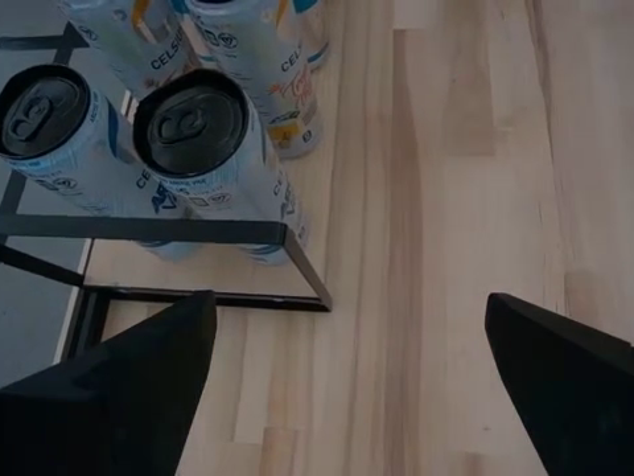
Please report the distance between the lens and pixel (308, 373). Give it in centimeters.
I'd estimate 33.7 cm.

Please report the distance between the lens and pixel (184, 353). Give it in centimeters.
I'd estimate 8.3 cm.

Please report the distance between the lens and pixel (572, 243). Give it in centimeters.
I'd estimate 34.1 cm.

